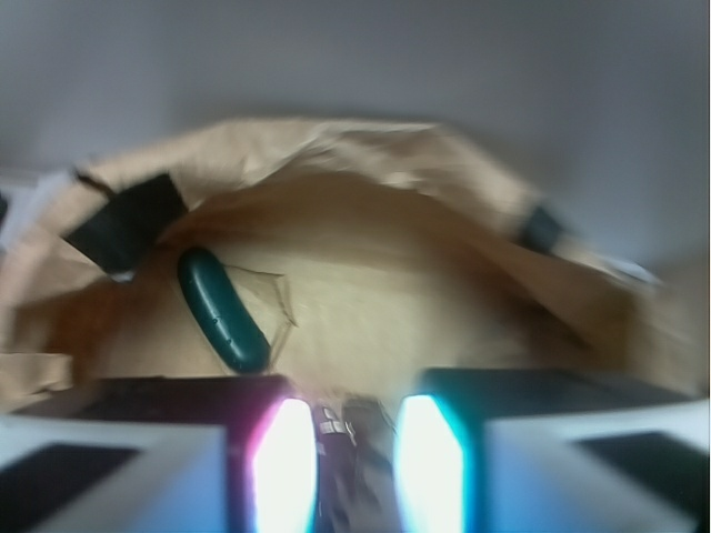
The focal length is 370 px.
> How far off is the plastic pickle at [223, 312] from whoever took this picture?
roughly 0.186 metres
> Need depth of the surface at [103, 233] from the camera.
roughly 0.111 metres
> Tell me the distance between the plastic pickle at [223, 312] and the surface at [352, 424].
roughly 0.089 metres
